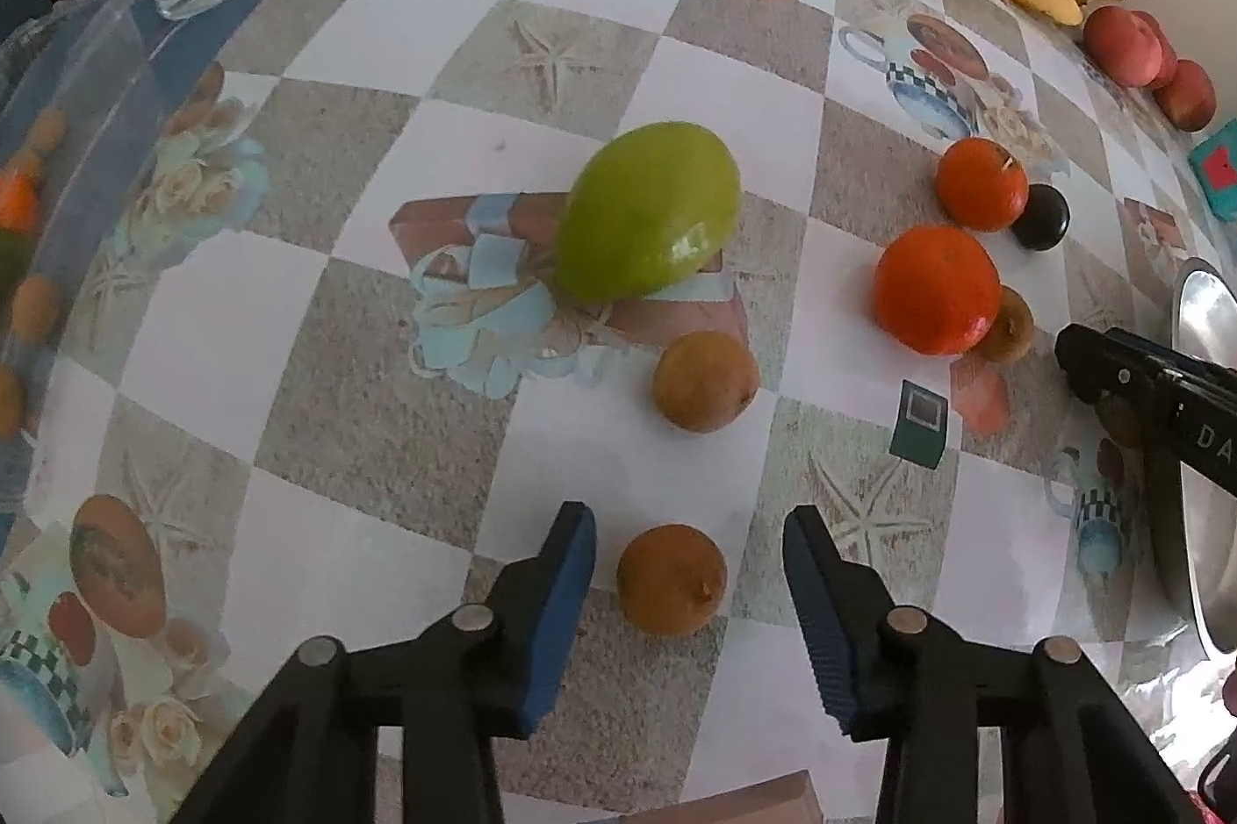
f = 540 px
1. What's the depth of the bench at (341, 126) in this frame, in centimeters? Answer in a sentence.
Along the camera's viewing axis, the bench at (341, 126) is 14 centimeters out.
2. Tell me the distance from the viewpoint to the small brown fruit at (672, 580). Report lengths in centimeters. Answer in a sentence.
The depth at the small brown fruit at (672, 580) is 11 centimeters.
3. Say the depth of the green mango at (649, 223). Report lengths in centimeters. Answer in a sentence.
From the viewpoint of this photo, the green mango at (649, 223) is 12 centimeters away.
